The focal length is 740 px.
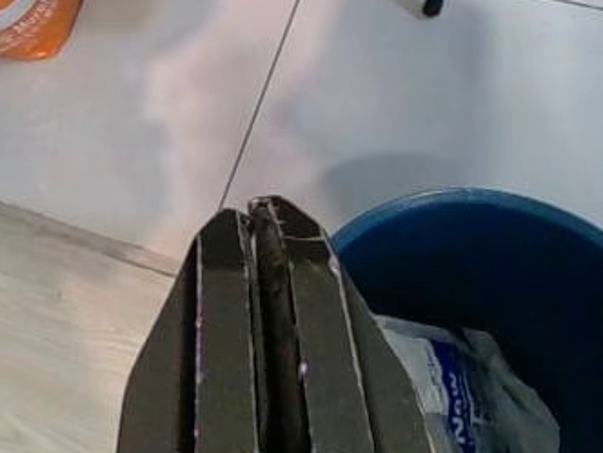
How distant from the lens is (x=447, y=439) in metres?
0.607

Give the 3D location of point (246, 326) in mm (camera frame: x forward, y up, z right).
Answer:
(80, -11, -6)

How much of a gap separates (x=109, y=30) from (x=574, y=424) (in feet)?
2.325

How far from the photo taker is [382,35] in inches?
38.54

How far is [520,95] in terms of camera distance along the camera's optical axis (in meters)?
0.950

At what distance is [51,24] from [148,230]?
0.302 meters

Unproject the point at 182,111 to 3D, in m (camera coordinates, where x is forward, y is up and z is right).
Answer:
(0.925, 0.144, -0.150)

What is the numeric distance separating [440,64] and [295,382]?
933 millimetres

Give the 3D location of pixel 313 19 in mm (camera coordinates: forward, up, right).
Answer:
(987, 277, 16)

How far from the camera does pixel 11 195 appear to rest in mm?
869

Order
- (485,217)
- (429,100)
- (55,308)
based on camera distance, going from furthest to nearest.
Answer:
(429,100) → (55,308) → (485,217)

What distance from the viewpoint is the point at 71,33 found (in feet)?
3.165

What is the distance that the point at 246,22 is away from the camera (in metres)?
0.981

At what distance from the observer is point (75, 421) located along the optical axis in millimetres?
779

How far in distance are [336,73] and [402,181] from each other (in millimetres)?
167

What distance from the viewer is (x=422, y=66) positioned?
0.961 meters

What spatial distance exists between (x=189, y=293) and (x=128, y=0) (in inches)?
38.73

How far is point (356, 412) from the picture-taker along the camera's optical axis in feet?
0.239

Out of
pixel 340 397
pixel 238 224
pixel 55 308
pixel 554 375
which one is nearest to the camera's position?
pixel 340 397

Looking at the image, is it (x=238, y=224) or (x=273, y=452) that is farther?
(x=238, y=224)

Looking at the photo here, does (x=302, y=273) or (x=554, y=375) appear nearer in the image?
(x=302, y=273)

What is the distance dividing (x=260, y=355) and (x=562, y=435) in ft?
2.329
